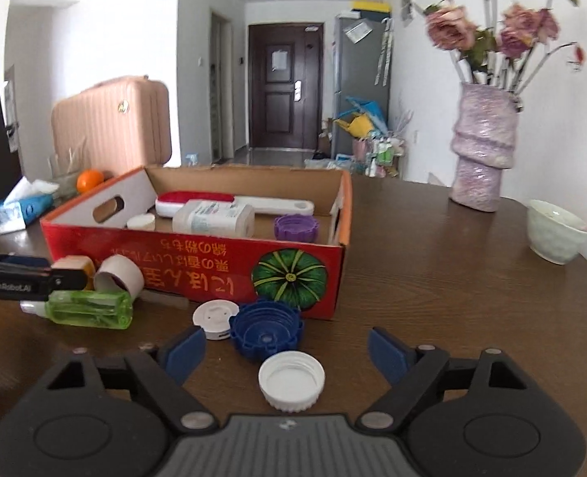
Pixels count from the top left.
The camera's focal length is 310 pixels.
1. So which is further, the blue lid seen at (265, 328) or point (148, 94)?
Point (148, 94).
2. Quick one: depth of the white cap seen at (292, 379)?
Approximately 17.2 centimeters.
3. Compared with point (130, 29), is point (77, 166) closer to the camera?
Yes.
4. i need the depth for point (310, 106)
Approximately 443.6 centimeters.
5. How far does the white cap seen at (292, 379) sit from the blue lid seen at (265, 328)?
Approximately 4.7 centimeters.
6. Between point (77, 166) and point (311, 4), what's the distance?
Approximately 465.5 centimeters.
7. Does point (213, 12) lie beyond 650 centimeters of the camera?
No.
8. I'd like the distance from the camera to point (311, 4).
Approximately 365.1 centimeters.
